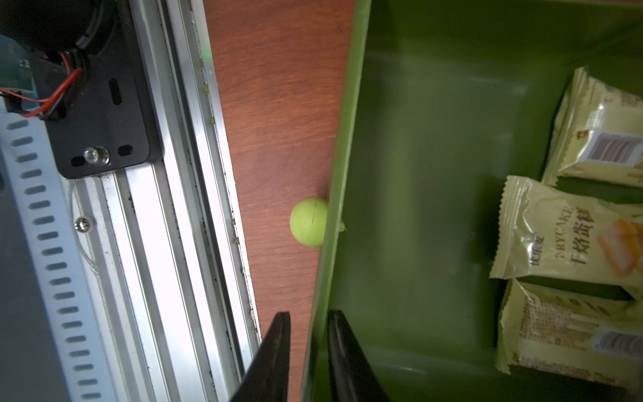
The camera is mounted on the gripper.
distance from fingertips to the round knob in cm? A rough figure will do. Say it as you would aloud.
=> four centimetres
